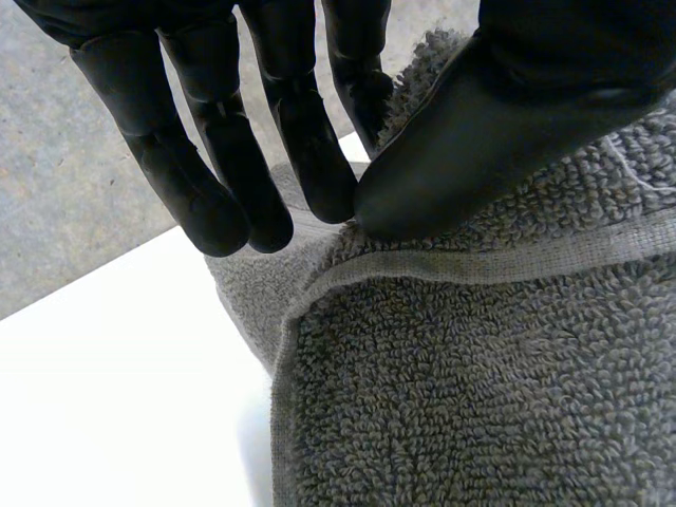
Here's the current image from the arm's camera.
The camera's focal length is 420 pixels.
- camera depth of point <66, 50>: 0.528 m
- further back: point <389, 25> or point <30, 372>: Point <389, 25>
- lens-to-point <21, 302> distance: 0.587 m
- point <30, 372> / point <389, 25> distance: 0.713 m
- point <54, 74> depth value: 0.529 m
